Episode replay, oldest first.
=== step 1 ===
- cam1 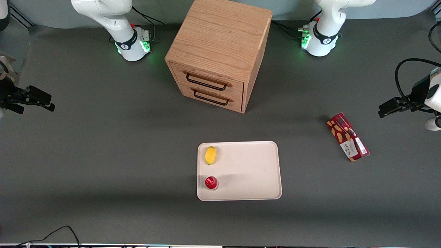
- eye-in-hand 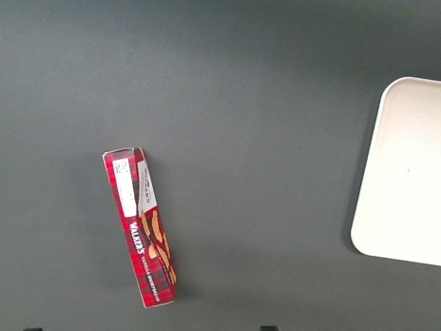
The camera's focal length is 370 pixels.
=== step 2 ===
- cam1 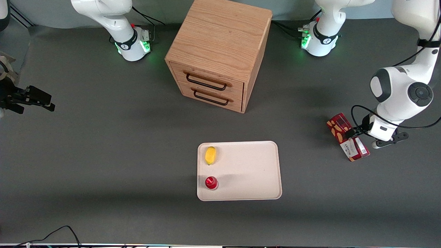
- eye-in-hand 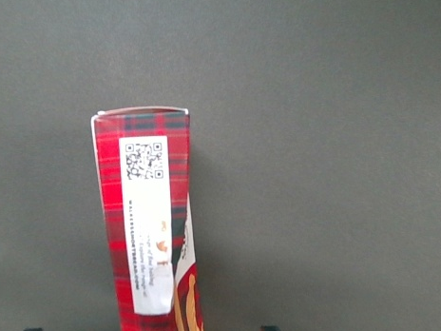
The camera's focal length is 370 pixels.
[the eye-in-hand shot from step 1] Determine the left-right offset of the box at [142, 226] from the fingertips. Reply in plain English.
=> Best guess: 31 mm to the left.
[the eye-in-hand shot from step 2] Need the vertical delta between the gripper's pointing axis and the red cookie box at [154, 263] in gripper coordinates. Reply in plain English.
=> Jog 32 mm up.
